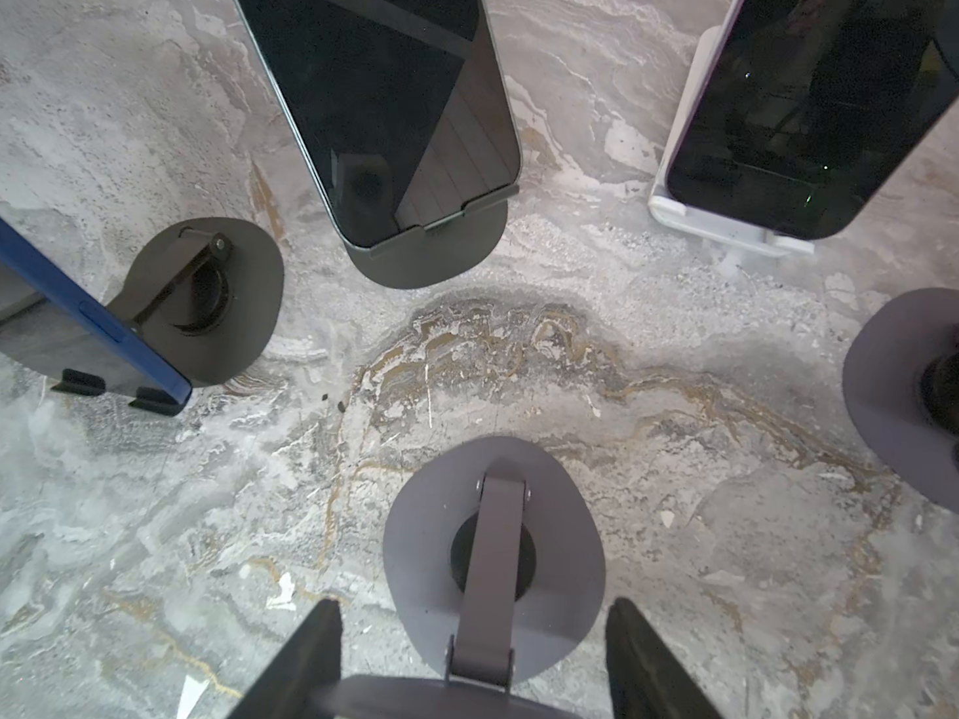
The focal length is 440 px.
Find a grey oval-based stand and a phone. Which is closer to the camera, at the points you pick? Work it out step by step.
Grey oval-based stand: at (902, 340), depth ≈ 18.2 cm
Phone: at (378, 59), depth ≈ 13.7 cm
Comparison: 13.7 < 18.2
Answer: phone
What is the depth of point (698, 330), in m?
0.19
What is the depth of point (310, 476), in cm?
18.8
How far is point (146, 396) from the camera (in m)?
0.17
